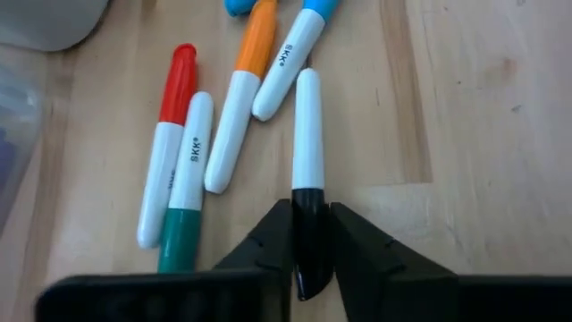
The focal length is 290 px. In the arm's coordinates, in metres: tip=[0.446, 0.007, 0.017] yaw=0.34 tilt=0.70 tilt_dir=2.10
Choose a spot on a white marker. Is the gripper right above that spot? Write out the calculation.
White marker: pixel (307, 116)
Spot straight below the gripper: (315, 214)
Gap right in the picture ≈ -0.001 m
Gap up in the picture ≈ 0.033 m
Picture right, in the arm's axes = (cos(yaw), sin(yaw)) = (cos(0.34), sin(0.34)) = (0.943, 0.333)
Picture up, in the arm's axes = (-sin(yaw), cos(yaw)) = (-0.333, 0.943)
Move = gap right × picture right + gap up × picture up = -0.001 × (0.943, 0.333) + 0.033 × (-0.333, 0.943) = (-0.012, 0.031) m
Target = tip + move = (0.446, 0.007) + (-0.012, 0.031) = (0.434, 0.038) m
Distance to move = √((-0.012)² + 0.031²) = 0.033 m
Lined up (within 0.02 m)? 0.033 ≥ 0.02, so no
